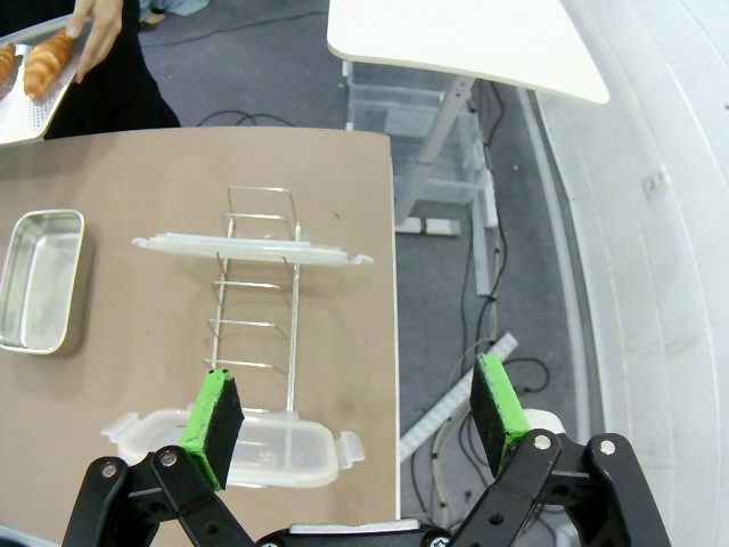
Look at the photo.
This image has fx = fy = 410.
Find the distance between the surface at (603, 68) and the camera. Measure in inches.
Approximately 51.4 inches.
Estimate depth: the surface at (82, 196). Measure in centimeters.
Approximately 50.0 centimeters.
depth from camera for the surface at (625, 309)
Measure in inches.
Approximately 50.3 inches.
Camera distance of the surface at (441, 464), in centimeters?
Approximately 128.9 centimeters.
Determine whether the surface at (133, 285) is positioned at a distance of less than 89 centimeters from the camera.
Yes.
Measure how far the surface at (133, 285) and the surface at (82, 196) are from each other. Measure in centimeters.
Approximately 18.1 centimeters.
